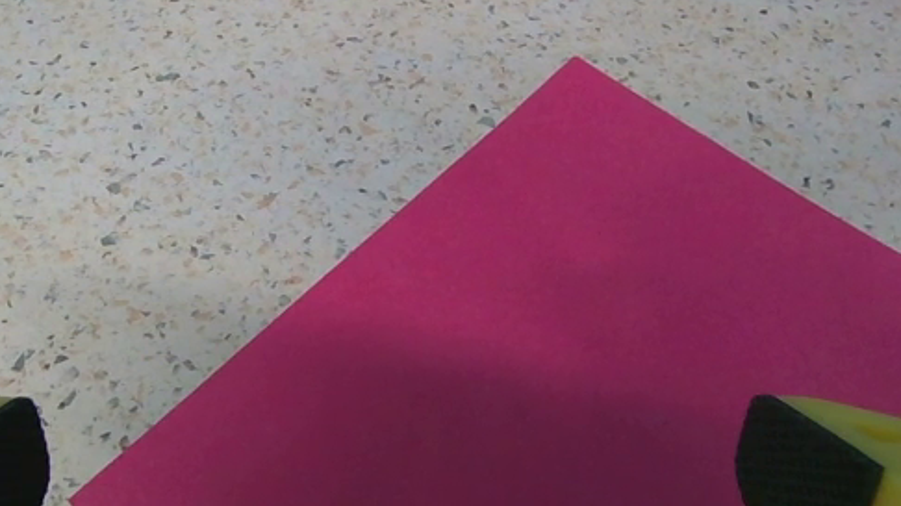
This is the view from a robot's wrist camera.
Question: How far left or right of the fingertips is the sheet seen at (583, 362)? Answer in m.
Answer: right 0.05

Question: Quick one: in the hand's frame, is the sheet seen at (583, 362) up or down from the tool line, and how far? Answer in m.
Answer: down 0.05

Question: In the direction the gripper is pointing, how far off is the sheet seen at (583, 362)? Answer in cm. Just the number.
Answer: 7

